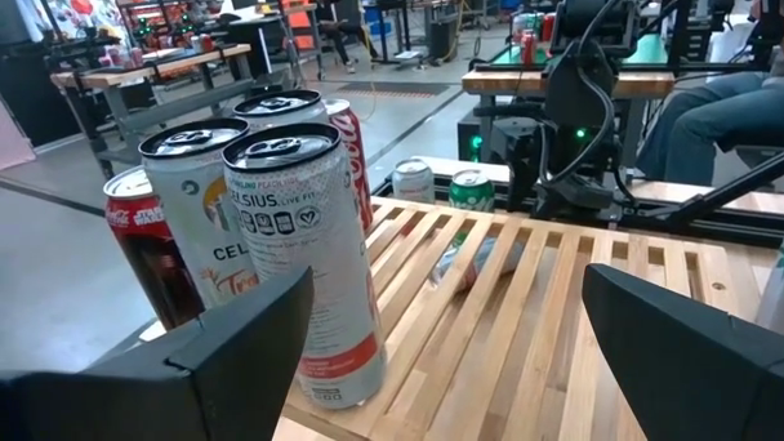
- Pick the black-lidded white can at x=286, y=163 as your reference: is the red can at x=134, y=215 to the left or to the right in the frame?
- Left
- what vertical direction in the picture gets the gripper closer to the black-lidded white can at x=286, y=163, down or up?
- Up
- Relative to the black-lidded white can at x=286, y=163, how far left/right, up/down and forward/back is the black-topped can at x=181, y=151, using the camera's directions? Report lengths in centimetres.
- Left 5.8 centimeters; up 0.9 centimeters; forward 2.6 centimeters
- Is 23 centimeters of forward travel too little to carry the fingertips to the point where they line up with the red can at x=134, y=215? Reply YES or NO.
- NO
